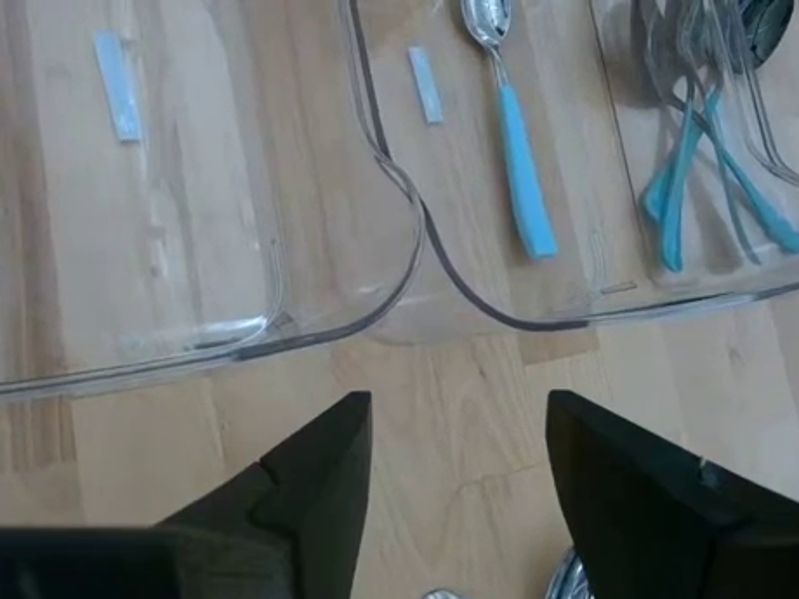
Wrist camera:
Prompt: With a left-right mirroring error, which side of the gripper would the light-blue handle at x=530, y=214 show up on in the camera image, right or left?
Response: left

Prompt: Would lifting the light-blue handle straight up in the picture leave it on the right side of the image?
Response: yes

